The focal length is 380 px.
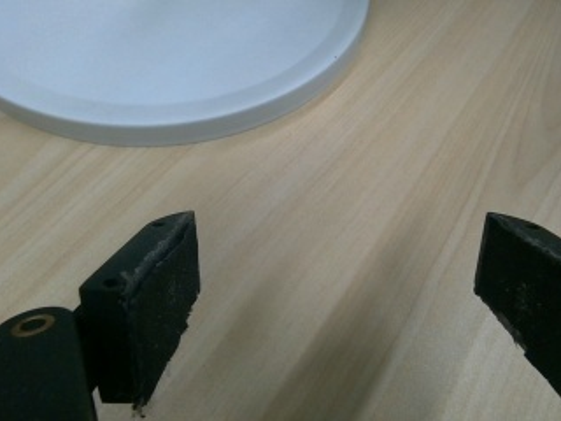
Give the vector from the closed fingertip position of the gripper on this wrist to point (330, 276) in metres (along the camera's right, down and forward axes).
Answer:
(0.001, 0.016, 0.023)

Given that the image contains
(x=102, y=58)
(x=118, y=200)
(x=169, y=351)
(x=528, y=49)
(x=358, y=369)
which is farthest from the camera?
(x=528, y=49)

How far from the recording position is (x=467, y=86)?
0.18 meters

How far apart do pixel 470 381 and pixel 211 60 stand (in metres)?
0.16

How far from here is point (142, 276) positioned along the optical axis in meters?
0.07

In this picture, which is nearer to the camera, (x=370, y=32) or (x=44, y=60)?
(x=44, y=60)

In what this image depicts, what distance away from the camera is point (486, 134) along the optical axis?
6.61 inches

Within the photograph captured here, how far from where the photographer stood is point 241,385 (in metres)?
0.12

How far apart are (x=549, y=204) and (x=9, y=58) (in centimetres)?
23.4

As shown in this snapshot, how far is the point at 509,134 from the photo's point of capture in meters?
0.17

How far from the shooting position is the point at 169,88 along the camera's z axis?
0.16m

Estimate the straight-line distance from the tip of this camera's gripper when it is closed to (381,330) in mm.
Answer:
40

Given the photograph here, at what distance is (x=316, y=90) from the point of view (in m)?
0.17

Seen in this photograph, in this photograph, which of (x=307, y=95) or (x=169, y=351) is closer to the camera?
(x=169, y=351)

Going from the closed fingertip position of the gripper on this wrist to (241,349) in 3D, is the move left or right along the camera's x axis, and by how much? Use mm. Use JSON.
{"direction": "left", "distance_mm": 30}

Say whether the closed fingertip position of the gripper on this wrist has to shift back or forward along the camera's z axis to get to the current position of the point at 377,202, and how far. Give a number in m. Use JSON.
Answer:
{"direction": "forward", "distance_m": 0.038}

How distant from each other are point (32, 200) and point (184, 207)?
0.06 meters

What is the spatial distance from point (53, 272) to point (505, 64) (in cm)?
22.4

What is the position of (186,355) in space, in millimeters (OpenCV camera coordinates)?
(-30, 46, 123)

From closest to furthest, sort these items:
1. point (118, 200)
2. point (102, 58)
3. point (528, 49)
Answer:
1. point (118, 200)
2. point (102, 58)
3. point (528, 49)

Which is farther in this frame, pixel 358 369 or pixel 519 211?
pixel 519 211

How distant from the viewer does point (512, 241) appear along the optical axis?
0.08 metres

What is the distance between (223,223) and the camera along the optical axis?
144 mm

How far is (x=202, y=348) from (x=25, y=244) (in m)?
0.07

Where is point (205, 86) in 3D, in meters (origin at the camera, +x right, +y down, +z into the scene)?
(-0.031, -0.052, 0.162)

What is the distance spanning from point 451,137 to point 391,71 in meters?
0.05

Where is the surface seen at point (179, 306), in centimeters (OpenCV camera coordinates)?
(-2.2, 2.1, 8.3)
